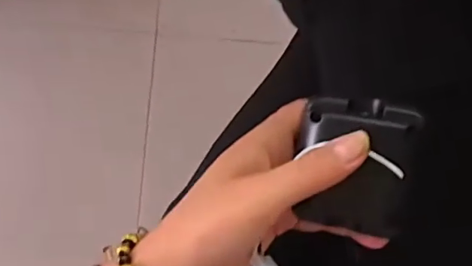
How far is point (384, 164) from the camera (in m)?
0.255
